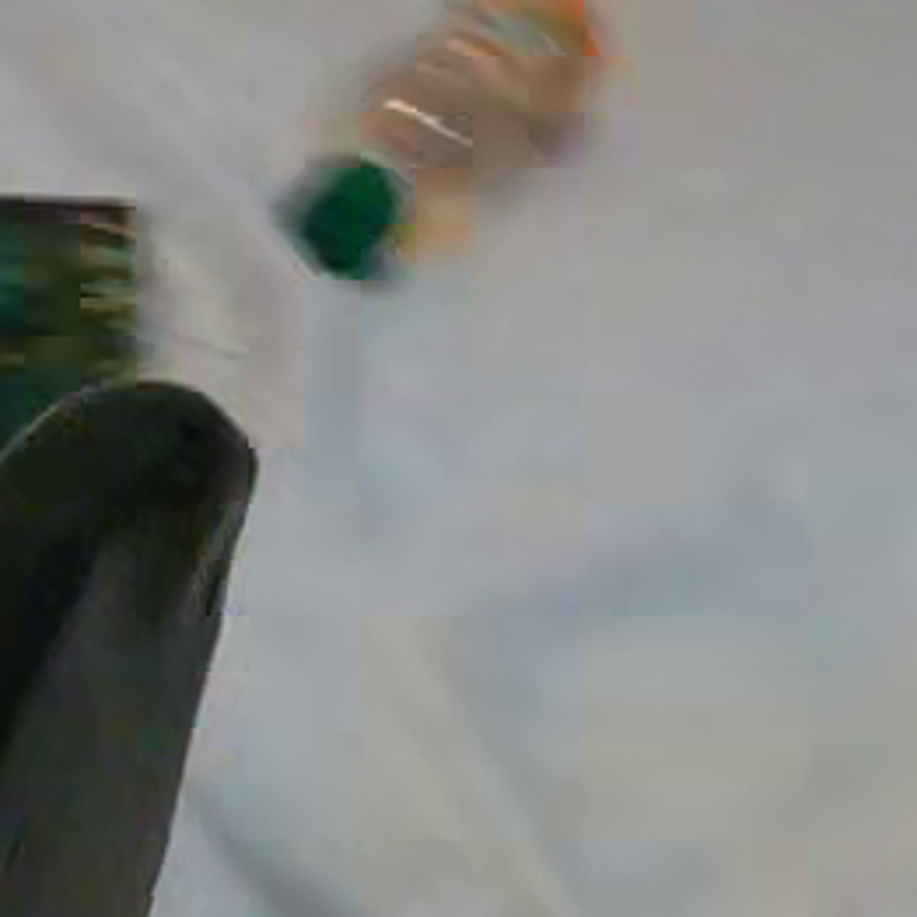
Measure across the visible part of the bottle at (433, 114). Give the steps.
True size: about 5.3 cm
Endpoints: (390, 69), (499, 183)
Size in pixels = sqrt((499 - 390)^2 + (183 - 69)^2) = 158 px
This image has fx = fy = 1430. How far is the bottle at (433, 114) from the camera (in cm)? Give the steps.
Distance from the camera = focal length * true size / size in pixels = 1430 * 5.3 / 158 = 48.0 cm
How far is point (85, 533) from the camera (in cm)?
7.7
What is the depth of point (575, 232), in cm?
45.2
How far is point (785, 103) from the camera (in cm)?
60.7
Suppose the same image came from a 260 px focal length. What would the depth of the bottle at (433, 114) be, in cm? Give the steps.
Distance from the camera = focal length * true size / size in pixels = 260 * 5.3 / 158 = 8.7 cm
